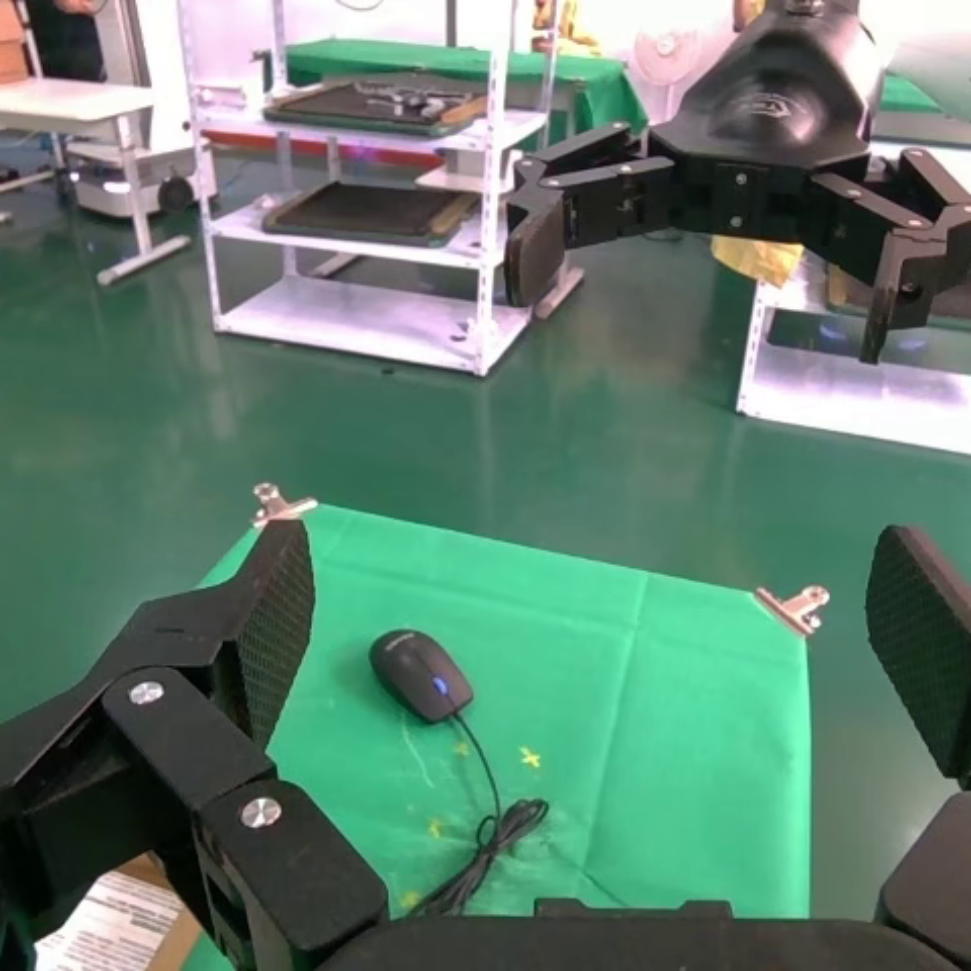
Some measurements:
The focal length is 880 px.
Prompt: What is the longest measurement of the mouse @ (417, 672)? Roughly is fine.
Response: 9 centimeters

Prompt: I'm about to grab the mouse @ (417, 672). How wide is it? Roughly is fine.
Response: 6 centimeters

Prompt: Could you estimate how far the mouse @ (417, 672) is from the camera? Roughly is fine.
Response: 72 centimeters

